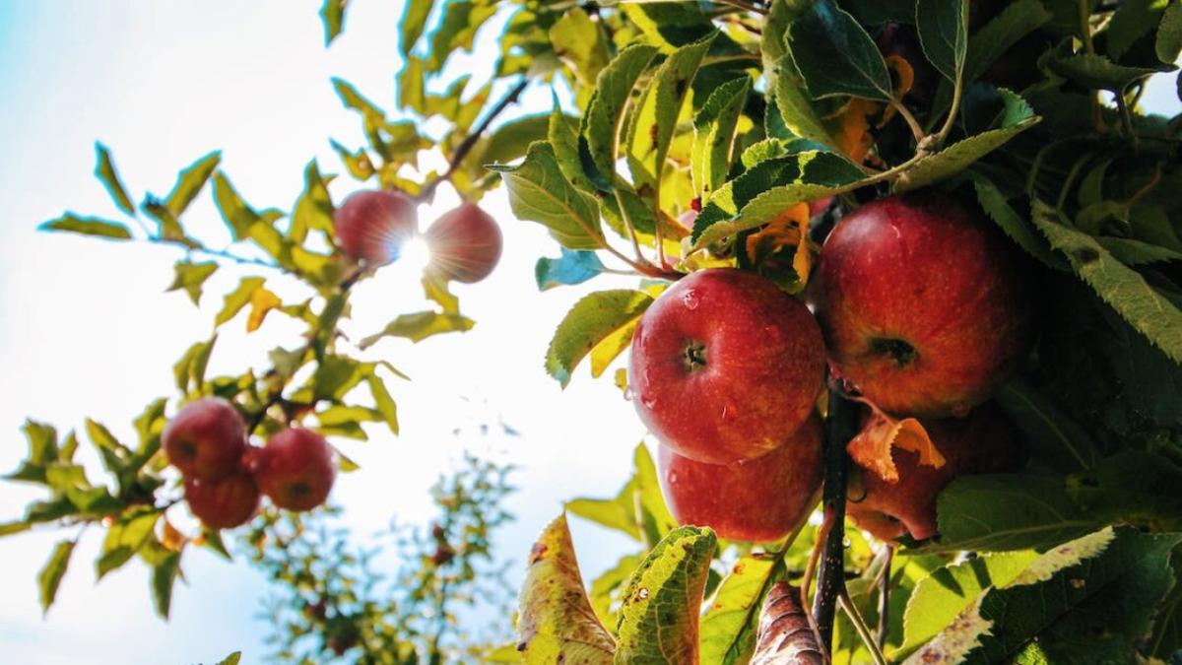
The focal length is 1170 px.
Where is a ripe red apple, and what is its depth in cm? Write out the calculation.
Position in the image: (922, 303)
Edge pixels: (853, 213), (988, 395)
Apparent span = sqrt((988 - 853)^2 + (395 - 213)^2) = 227 px
Physical span: about 8.2 cm
Distance = focal length * physical span / apparent span = 1170 * 8.2 / 227 = 42.3 cm
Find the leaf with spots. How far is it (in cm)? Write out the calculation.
Position in the image: (666, 600)
Edge pixels: (640, 664), (693, 527)
Apparent span = sqrt((693 - 640)^2 + (664 - 527)^2) = 147 px
Physical span: about 4.5 cm
Distance = focal length * physical span / apparent span = 1170 * 4.5 / 147 = 35.8 cm
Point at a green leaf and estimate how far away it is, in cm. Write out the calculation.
Position in the image: (773, 193)
Edge pixels: (693, 227), (849, 161)
Apparent span = sqrt((849 - 693)^2 + (227 - 161)^2) = 169 px
Physical span: about 5.7 cm
Distance = focal length * physical span / apparent span = 1170 * 5.7 / 169 = 39.5 cm
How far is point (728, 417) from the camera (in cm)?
42.9
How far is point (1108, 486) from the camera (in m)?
0.44
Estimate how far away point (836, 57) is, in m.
0.43
